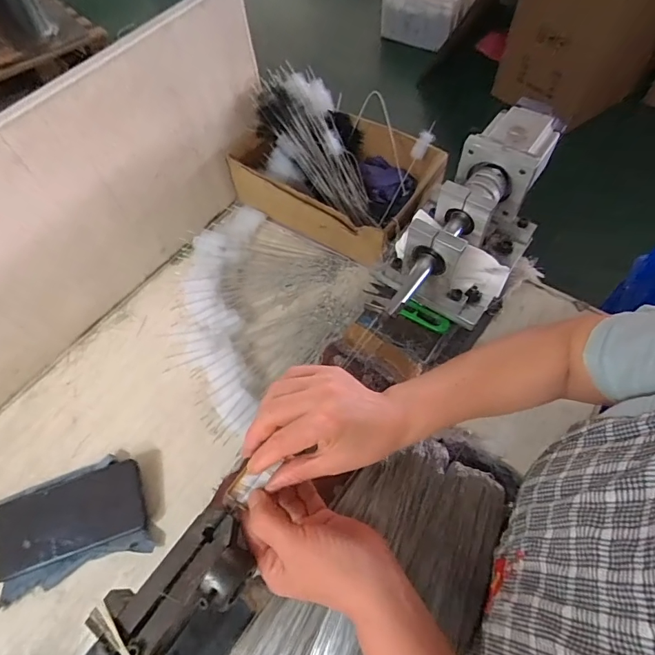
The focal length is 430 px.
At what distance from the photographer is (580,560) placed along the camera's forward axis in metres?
0.25

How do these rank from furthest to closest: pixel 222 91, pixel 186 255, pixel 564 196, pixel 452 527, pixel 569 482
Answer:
pixel 564 196 → pixel 186 255 → pixel 222 91 → pixel 452 527 → pixel 569 482

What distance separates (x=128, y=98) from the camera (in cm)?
49.5

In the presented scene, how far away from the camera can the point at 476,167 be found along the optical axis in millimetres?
512

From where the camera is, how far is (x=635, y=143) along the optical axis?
5.417 ft

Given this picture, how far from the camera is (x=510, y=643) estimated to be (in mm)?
266

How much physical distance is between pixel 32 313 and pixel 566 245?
191.4cm

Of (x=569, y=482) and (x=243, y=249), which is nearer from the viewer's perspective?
(x=569, y=482)

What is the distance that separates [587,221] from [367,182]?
5.093 feet

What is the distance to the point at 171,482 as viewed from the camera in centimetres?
50.5

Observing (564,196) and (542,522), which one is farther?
(564,196)

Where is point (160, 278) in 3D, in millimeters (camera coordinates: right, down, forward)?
(-252, -74, 644)

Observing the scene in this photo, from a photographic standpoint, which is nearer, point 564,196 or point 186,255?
point 186,255

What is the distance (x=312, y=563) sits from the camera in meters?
0.30

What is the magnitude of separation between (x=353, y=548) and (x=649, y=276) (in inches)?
32.59

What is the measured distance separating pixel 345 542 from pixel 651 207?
2075 mm

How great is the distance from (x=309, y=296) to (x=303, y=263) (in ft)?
0.20

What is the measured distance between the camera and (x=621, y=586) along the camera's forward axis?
22.2 cm

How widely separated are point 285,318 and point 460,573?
1.197 ft

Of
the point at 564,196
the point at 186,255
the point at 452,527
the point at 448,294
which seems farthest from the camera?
the point at 564,196

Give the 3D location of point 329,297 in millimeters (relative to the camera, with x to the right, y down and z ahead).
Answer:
(3, -43, 619)

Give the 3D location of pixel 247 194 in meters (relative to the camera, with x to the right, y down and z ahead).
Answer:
(-0.127, -0.213, 0.682)

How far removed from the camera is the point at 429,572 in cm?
41.1
